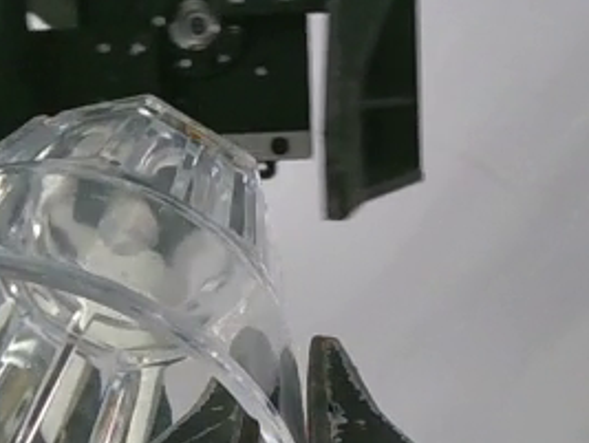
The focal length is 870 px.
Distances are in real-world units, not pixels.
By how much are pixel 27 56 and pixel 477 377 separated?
0.650m

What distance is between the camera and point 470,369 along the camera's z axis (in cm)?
81.9

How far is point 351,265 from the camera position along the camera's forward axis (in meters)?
0.810

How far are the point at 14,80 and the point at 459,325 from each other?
625mm

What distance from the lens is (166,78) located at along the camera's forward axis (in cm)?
27.7

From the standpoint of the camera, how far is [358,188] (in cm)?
19.9

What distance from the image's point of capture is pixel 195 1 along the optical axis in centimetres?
27.4

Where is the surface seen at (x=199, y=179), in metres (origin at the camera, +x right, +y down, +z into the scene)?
(-0.018, -0.008, 0.165)

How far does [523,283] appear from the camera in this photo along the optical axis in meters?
0.784

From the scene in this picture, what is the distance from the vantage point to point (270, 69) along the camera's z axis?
0.903ft

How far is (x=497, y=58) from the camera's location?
0.729 metres

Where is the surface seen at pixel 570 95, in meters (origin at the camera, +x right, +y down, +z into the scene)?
(0.233, -0.106, 0.726)

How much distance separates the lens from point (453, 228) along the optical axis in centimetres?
78.1

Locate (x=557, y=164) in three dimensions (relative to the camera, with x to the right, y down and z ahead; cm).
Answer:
(22.8, -5.0, 74.6)
